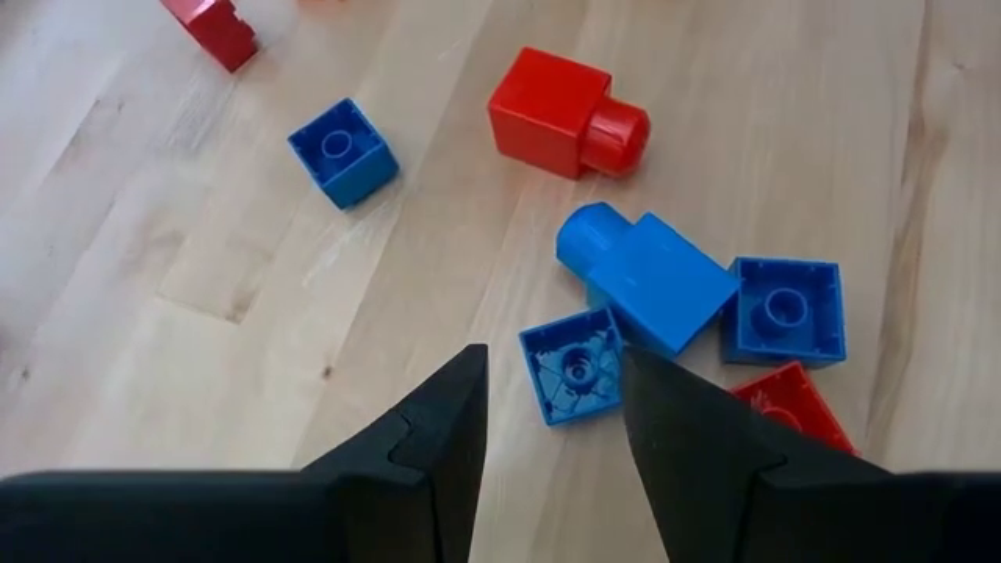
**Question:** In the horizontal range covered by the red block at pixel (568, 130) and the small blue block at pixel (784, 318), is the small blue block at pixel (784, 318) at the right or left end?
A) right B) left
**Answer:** A) right

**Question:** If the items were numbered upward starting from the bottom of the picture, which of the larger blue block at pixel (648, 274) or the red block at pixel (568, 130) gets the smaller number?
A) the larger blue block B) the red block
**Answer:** A) the larger blue block

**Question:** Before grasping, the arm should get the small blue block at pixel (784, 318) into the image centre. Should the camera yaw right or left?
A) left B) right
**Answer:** B) right

